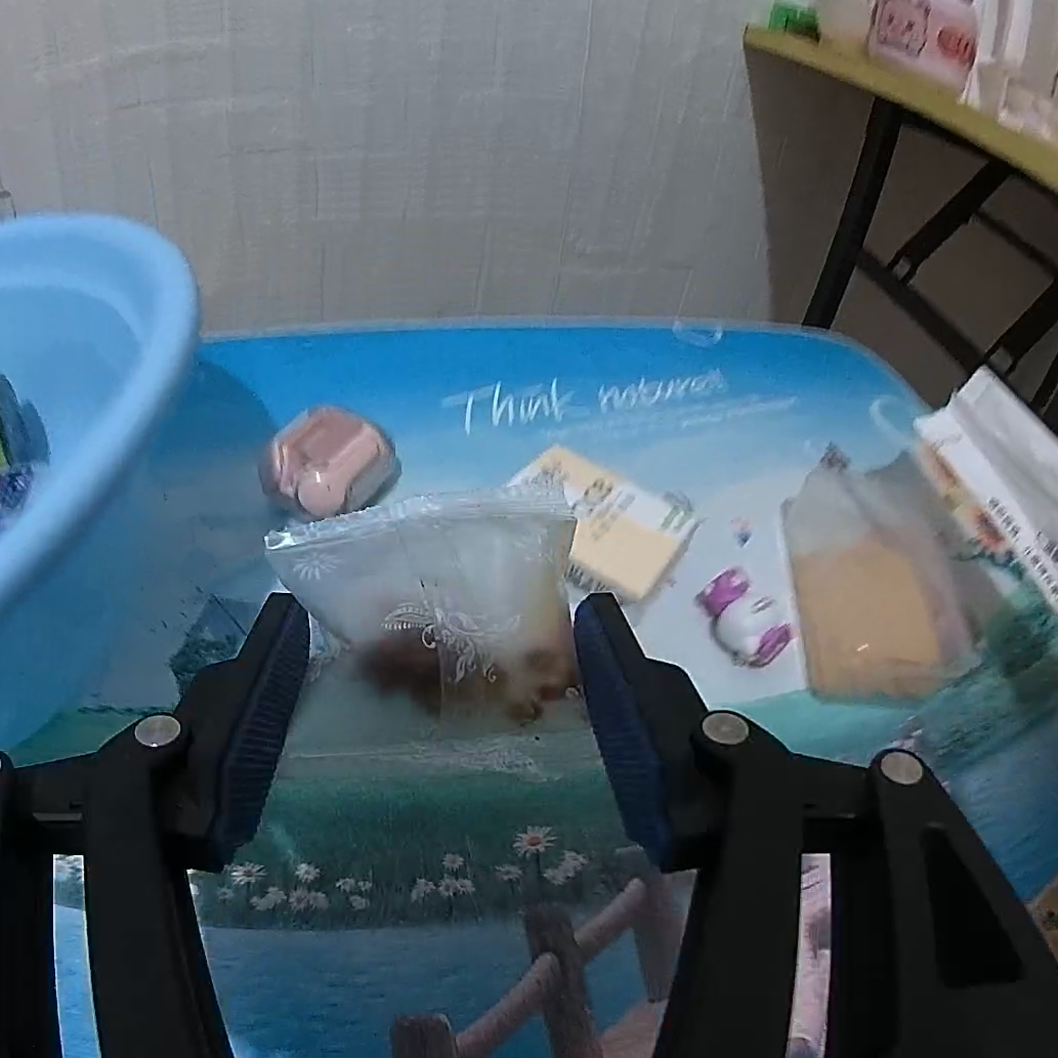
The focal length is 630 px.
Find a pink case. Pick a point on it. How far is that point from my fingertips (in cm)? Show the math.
Where the fingertips would meet: at (439, 609), depth ≈ 13.1 cm
Pink case: at (331, 460), depth ≈ 21.8 cm
Ahead = object depth − fingertip depth = 21.8 − 13.1 = 8.7 cm
Right of the fingertips ≈ -3.8 cm
Down from the fingertips ≈ -3.0 cm
Distance = √(ahead² + right² + down²) = √(8.7² + (-3.8)² + (-3.0)²) = 10.0 cm
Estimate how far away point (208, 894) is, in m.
0.125
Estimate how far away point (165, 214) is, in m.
0.671
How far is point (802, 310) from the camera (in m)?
0.861
